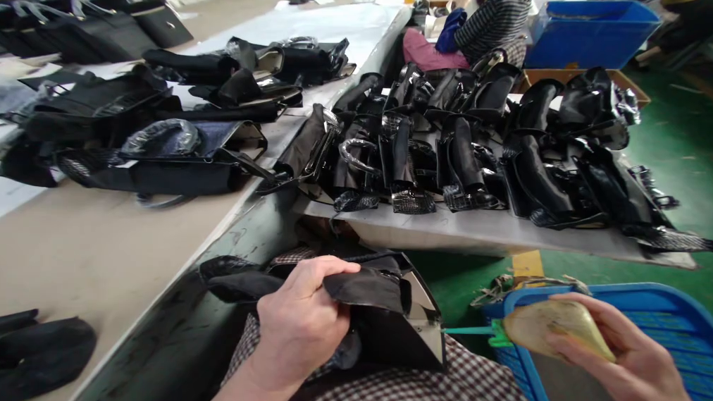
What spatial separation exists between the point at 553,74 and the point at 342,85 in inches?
50.48

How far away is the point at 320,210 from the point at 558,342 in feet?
1.61

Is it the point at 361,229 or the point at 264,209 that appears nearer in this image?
the point at 264,209

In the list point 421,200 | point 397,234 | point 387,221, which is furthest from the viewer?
point 397,234

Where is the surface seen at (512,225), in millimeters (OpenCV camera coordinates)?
(356, 77, 464)

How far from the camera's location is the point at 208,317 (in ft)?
1.37

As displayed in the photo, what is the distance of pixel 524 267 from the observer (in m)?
0.96

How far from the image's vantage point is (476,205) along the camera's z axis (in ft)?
1.34

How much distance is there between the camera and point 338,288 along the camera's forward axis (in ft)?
0.59

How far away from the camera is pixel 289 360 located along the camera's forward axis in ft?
0.56

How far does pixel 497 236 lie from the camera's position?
45.2cm

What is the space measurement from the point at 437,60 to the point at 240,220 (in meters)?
1.41

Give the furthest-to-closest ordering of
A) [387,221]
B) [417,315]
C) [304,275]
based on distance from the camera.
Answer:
[387,221]
[417,315]
[304,275]

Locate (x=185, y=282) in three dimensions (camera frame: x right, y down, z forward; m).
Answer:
(-0.252, 0.161, 0.356)

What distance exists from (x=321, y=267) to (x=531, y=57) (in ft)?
6.16

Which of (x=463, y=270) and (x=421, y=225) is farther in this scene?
(x=463, y=270)

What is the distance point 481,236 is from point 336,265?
1.256 ft

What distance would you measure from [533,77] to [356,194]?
1.45 metres

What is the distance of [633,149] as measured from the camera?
3.798ft

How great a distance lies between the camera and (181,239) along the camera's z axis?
409 millimetres

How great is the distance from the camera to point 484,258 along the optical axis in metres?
1.02

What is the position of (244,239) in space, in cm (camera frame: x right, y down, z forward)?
(-21.3, 10.1, 44.9)

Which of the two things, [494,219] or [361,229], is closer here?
[494,219]
